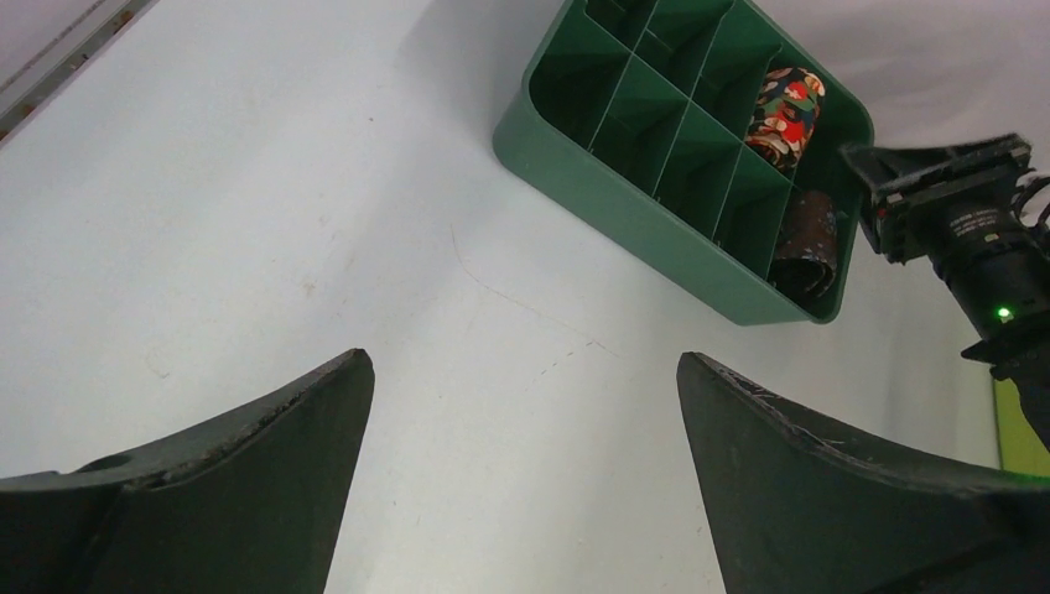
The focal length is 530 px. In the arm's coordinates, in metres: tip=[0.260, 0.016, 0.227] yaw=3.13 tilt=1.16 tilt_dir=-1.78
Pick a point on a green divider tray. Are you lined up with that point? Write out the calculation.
Green divider tray: pixel (622, 130)
Where the gripper would land if lowered straight down: (385, 398)
Offset right in the image ≈ 0.188 m
Offset up in the image ≈ 0.232 m
Image right, in the arm's axes = (cos(yaw), sin(yaw)) = (cos(3.13), sin(3.13)) = (-1.000, 0.012)
Image up, in the arm's axes = (-sin(yaw), cos(yaw)) = (-0.012, -1.000)
Move = offset right * image right + offset up * image up = 0.188 * (-1.000, 0.012) + 0.232 * (-0.012, -1.000) = (-0.191, -0.230) m
New position = tip + move = (0.260, 0.016) + (-0.191, -0.230) = (0.069, -0.214) m
Length of the move = sqrt((-0.191)^2 + (-0.230)^2) = 0.299 m
Lined up (within 0.02 m)? 0.299 >= 0.02, so no
